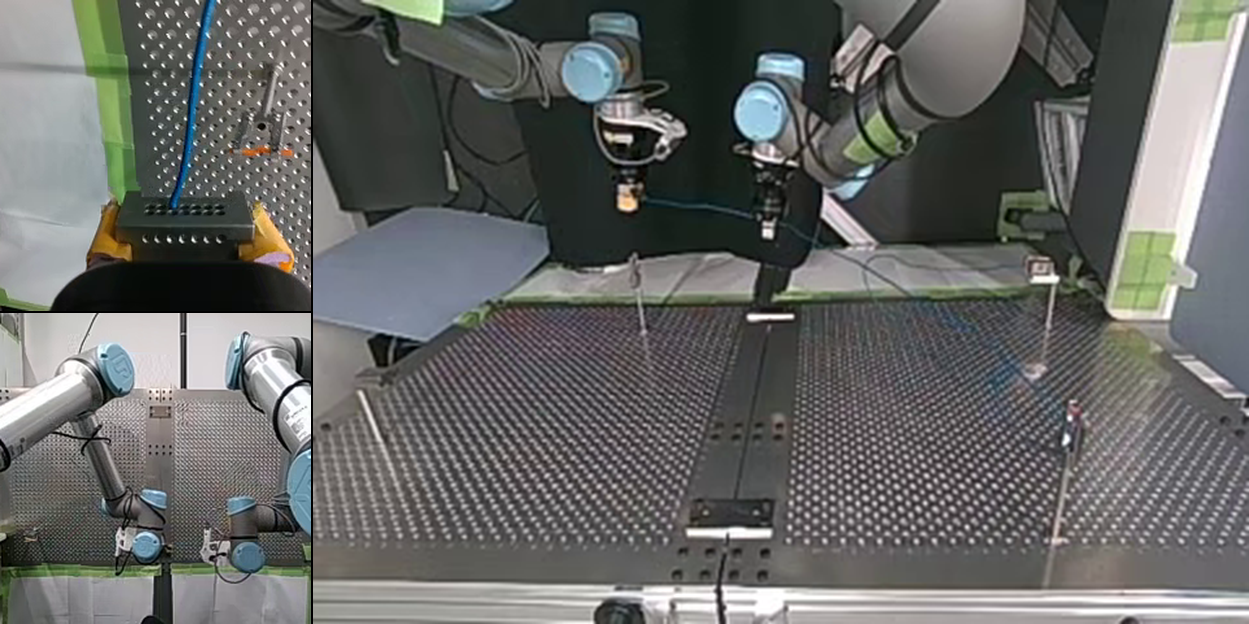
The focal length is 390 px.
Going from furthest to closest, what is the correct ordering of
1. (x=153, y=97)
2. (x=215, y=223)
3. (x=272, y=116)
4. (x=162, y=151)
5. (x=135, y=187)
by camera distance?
1. (x=135, y=187)
2. (x=162, y=151)
3. (x=153, y=97)
4. (x=272, y=116)
5. (x=215, y=223)

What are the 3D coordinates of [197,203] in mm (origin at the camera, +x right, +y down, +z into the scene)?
(14, 16, 127)

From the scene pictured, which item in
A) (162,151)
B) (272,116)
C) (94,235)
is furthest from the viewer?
(94,235)

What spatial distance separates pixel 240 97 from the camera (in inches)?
15.79

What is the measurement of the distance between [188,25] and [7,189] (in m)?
0.38

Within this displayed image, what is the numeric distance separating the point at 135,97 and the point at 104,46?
0.06m

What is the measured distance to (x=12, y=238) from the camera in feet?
2.19

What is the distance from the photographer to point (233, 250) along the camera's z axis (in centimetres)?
11.8

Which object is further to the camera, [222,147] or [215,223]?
[222,147]

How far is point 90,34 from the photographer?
1.378 ft

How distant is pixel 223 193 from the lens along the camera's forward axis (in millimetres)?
466

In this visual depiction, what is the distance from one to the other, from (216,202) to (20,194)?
523mm

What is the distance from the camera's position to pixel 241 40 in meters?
0.38

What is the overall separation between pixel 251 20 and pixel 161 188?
227mm

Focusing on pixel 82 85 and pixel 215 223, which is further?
pixel 82 85

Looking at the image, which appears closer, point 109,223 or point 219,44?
point 109,223

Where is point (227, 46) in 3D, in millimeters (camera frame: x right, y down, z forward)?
(70, -107, 380)

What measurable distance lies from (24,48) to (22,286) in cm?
44.3

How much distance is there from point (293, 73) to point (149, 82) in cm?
14.9

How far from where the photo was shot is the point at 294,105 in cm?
38.7

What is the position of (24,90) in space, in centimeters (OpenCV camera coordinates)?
(-15.9, -7.9, 48.8)

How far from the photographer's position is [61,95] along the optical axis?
1.549ft

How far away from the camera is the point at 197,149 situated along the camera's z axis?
0.45m
